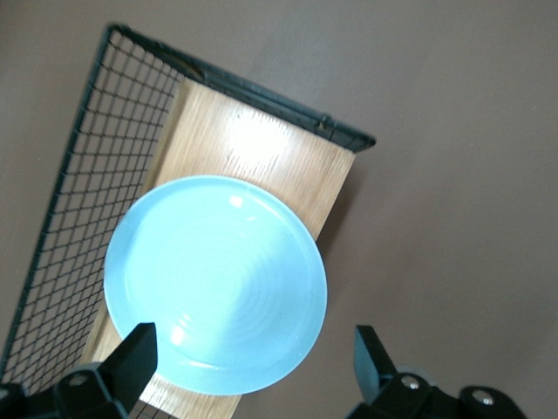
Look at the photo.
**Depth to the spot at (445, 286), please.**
17.0 inches

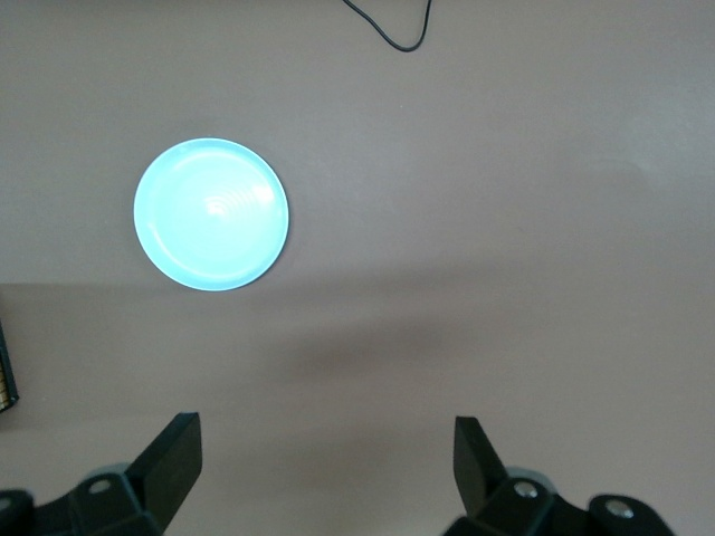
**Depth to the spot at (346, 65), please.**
21.0 inches

